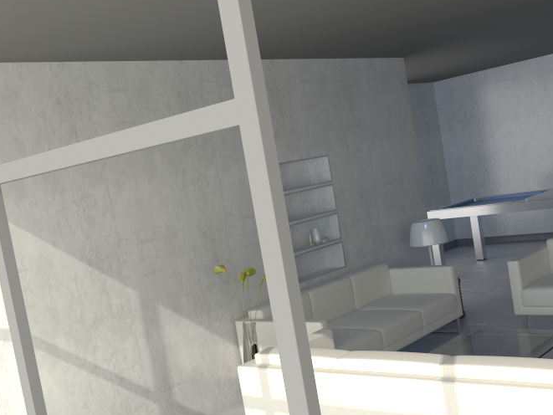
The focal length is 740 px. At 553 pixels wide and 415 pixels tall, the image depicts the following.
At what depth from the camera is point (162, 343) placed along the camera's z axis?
4897 millimetres

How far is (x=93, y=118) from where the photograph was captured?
4.66m

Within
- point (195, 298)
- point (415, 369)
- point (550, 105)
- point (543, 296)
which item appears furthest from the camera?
point (550, 105)

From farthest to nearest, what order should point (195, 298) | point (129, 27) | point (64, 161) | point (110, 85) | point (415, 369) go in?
point (195, 298) → point (110, 85) → point (129, 27) → point (415, 369) → point (64, 161)

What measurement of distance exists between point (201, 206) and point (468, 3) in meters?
2.28

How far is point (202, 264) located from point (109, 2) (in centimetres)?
230

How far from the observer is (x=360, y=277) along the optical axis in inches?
246

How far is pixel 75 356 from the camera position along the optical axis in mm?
4385

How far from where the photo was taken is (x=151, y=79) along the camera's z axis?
505 centimetres

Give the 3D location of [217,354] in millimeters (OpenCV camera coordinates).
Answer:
(-425, 1052, 5258)

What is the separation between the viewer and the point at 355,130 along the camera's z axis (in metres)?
6.82

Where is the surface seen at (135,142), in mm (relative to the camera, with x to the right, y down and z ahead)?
(-305, -140, 1594)

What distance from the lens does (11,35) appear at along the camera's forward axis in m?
3.64

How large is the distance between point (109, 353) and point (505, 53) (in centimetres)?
636

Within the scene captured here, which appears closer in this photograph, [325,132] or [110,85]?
[110,85]

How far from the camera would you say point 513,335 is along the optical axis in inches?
208

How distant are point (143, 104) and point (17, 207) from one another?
1201 mm

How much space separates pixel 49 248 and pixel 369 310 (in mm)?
2752

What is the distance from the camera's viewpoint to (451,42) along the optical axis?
23.1ft

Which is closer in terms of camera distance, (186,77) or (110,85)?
(110,85)

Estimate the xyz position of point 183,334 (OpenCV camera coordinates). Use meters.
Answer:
(-0.64, 0.87, 5.04)

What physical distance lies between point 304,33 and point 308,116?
1.24 meters

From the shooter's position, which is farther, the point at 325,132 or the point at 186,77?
the point at 325,132
